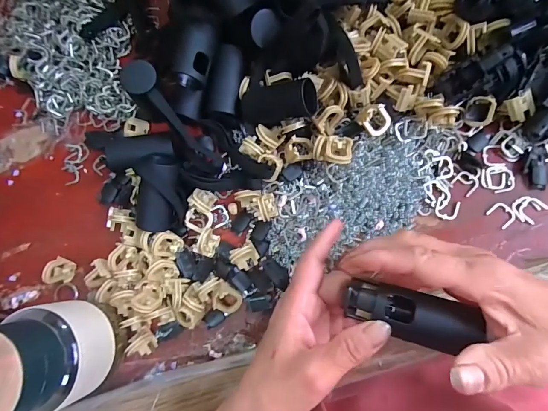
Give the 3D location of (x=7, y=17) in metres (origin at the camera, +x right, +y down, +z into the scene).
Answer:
(-0.295, -0.209, 0.369)

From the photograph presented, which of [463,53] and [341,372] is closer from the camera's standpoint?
[341,372]

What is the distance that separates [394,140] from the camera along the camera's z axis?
28.7 centimetres

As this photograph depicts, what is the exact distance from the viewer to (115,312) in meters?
0.295

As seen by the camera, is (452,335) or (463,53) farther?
(463,53)

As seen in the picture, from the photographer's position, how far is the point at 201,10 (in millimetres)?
272

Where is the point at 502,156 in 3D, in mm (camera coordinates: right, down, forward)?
(194, -42, 283)

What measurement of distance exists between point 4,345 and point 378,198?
0.276 m

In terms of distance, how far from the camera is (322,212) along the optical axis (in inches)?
11.45

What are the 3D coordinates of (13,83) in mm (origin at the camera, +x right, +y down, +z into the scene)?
(-283, -132, 361)

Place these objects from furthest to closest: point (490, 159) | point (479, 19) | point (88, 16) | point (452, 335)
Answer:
1. point (88, 16)
2. point (490, 159)
3. point (479, 19)
4. point (452, 335)

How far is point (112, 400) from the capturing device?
0.921ft

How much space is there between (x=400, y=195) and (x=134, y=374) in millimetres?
280

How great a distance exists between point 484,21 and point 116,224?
0.356 m

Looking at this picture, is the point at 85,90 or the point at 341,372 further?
the point at 85,90

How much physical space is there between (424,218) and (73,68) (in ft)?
1.199

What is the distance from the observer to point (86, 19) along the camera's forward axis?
1.107 ft

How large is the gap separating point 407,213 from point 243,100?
173 millimetres

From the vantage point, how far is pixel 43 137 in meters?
0.345

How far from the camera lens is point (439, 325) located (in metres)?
0.190

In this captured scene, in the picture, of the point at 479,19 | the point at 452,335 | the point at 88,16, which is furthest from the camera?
the point at 88,16

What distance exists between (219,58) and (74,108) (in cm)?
16.7

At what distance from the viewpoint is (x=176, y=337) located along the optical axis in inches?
11.83
